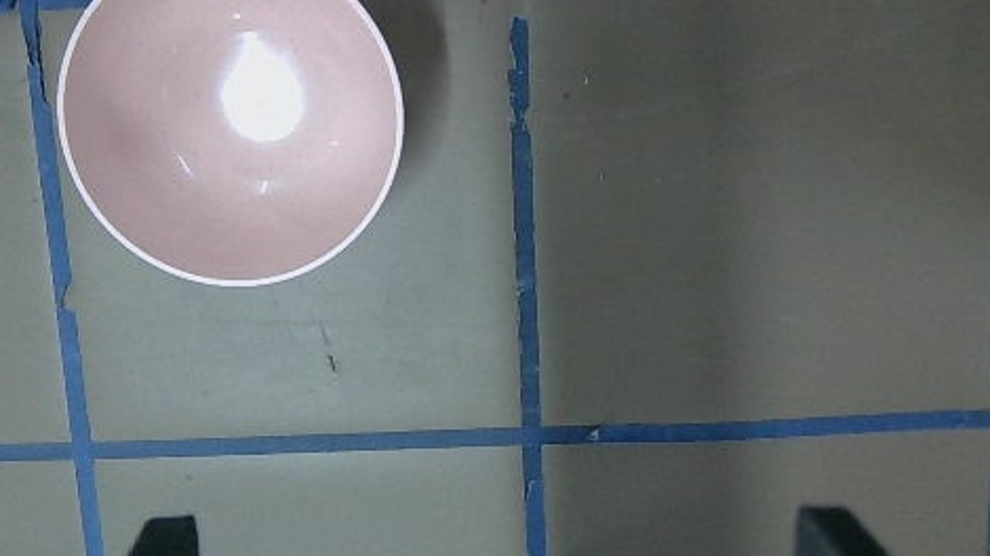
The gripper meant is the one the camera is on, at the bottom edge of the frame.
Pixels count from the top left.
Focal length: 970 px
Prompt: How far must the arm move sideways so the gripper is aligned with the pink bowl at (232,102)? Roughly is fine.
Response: 4 in to the left.

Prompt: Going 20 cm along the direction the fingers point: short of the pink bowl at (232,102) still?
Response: Yep.

